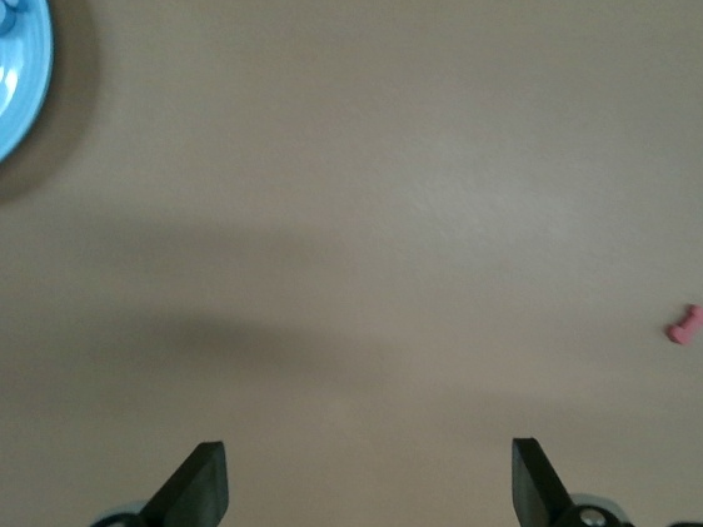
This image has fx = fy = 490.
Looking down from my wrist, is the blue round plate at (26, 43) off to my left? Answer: Yes.
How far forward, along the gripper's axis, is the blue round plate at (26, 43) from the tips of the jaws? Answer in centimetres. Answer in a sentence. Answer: To be level with the blue round plate at (26, 43), the gripper must still advance 13.7 cm.
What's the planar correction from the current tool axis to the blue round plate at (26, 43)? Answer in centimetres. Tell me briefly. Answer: The gripper should go 20.6 cm left and 17.6 cm up.
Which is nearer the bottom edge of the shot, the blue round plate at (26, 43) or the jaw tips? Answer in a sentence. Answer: The jaw tips are closer to the bottom edge than the blue round plate at (26, 43).
